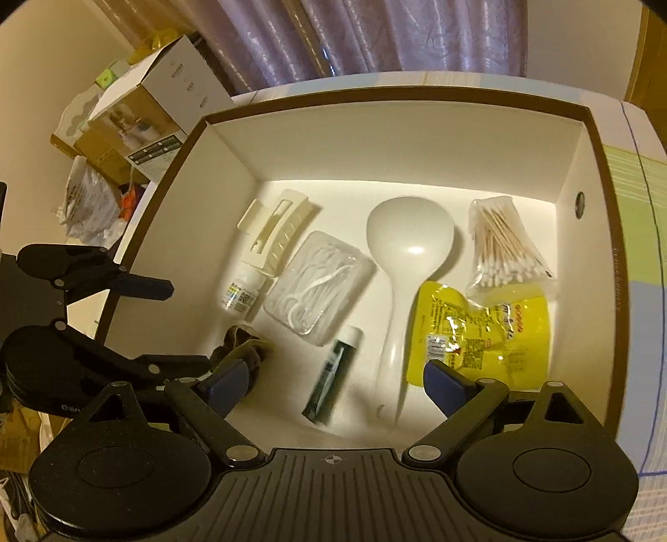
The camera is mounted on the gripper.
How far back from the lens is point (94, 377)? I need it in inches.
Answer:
4.5 in
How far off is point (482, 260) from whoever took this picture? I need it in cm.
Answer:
21.8 cm
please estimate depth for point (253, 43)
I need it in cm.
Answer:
103.1 cm
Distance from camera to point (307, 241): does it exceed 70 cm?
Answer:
no
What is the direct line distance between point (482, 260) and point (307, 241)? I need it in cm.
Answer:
14.6 cm
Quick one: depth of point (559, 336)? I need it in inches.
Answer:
7.3 in
